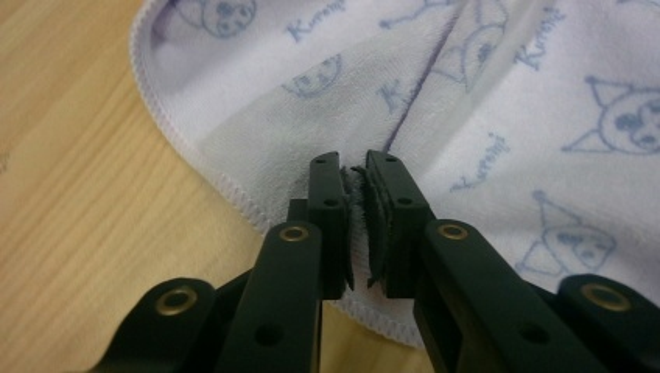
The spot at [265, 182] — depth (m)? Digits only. 0.103
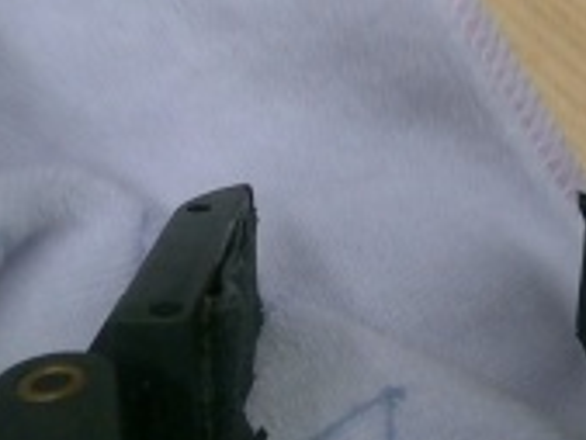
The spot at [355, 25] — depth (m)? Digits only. 0.110
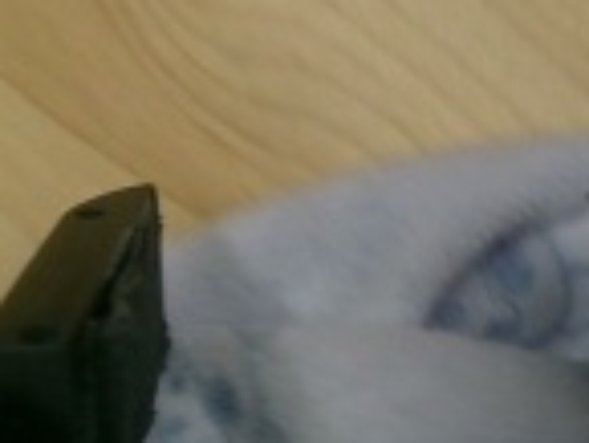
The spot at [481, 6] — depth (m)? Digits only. 0.125
